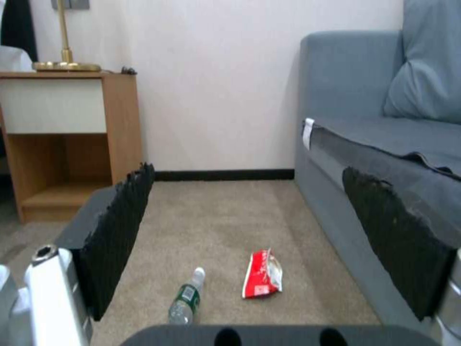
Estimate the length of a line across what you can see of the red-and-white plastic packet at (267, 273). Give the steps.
Real span ≈ 10.6 cm
Edge pixels: (246, 273), (282, 273)
Span in the image = 282 - 246 = 36 px
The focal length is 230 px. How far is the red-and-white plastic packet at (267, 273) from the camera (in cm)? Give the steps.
Distance = focal length · real span / span in the image = 230 · 10.6 / 36 = 67.7 cm
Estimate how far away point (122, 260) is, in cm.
8.5
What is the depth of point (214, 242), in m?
0.838
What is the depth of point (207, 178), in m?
1.334
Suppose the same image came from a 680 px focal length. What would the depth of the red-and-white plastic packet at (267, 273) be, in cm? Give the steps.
Distance = focal length · real span / span in the image = 680 · 10.6 / 36 = 200.2 cm
